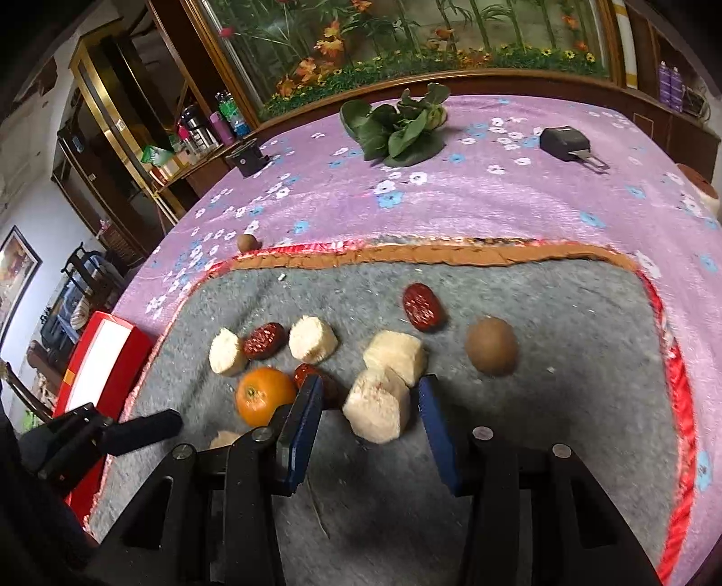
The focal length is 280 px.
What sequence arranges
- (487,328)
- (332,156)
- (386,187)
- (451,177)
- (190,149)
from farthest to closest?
(190,149) > (332,156) > (386,187) > (451,177) > (487,328)

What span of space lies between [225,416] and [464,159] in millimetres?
313

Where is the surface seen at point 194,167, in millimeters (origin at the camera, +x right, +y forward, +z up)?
(-1048, 1267, 861)

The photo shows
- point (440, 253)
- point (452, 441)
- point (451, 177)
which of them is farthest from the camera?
point (451, 177)

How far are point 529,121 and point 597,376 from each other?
36.1cm

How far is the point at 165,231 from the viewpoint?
1.837 m

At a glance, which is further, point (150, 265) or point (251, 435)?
point (150, 265)

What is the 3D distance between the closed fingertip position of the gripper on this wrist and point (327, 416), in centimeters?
2.8

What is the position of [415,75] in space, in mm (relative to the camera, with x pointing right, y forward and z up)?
(199, 848, 996)

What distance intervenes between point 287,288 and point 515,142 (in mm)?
299

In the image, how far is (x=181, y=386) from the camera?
7.02 inches

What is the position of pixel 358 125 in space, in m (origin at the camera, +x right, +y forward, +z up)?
(-0.011, 0.269, 0.213)

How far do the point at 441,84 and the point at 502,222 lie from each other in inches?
42.94

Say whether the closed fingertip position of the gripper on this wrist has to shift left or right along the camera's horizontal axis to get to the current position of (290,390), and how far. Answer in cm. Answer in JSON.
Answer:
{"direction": "left", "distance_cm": 3.9}

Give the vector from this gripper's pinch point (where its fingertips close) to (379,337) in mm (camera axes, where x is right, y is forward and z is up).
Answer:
(4, 0, 24)

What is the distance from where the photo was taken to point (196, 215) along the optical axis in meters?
0.446

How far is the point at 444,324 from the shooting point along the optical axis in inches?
5.59

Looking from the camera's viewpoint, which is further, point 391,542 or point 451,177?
point 451,177

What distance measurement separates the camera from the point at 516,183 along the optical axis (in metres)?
0.199

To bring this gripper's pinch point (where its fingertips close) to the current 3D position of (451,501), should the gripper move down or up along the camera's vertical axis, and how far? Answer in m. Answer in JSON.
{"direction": "down", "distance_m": 0.043}

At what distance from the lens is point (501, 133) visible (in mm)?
271

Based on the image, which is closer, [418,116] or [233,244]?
[418,116]

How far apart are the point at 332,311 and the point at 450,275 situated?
7.4 centimetres

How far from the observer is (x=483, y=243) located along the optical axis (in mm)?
159

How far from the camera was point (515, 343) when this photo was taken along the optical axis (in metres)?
0.106

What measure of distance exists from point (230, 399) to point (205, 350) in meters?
0.059

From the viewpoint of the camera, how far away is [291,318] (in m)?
0.181
